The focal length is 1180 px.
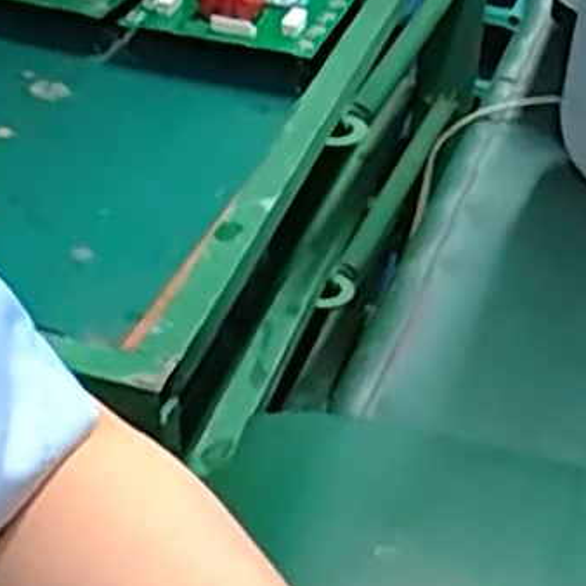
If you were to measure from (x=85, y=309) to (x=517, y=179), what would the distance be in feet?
0.780

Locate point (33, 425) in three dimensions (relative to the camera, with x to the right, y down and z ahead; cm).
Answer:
(-8.0, 4.1, 37.3)

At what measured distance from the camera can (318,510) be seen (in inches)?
17.75

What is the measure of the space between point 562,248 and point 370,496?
0.633 feet

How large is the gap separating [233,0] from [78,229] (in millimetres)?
193

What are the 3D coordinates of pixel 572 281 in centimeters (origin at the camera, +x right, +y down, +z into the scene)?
(13.4, -0.5, 55.9)

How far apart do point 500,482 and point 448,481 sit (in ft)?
0.065

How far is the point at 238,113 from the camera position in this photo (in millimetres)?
706

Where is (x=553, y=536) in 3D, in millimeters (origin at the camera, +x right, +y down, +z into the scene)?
(96, 89, 433)

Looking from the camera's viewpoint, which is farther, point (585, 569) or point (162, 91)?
point (162, 91)

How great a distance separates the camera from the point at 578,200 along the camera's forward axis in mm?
608

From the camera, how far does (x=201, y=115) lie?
0.702 metres

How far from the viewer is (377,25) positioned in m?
0.762

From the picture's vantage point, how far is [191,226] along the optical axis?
59.3cm

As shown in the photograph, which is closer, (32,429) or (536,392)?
(32,429)

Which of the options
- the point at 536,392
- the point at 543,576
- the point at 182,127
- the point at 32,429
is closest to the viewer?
the point at 32,429

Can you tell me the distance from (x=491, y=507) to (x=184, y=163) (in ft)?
0.952

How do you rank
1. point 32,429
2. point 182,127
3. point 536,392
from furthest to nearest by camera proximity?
point 182,127, point 536,392, point 32,429

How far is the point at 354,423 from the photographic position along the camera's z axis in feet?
1.550

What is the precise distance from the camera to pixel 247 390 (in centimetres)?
66.2

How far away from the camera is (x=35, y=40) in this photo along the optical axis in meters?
0.741

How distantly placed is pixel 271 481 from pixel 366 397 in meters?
0.052
